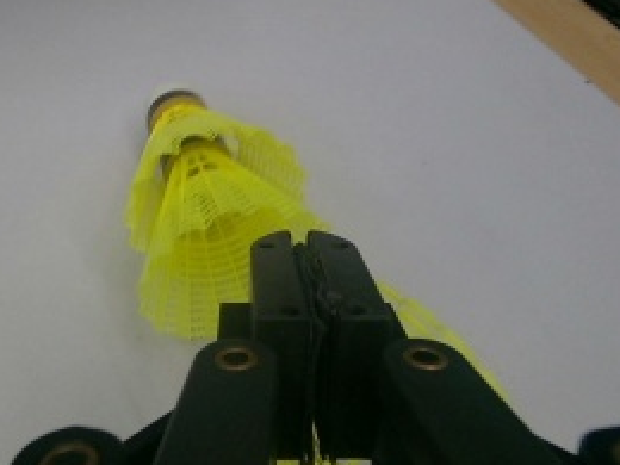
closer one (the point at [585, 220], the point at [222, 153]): the point at [222, 153]
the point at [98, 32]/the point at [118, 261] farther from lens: the point at [98, 32]
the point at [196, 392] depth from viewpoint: 6.5 centimeters
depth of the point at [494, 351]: 20.6 centimeters
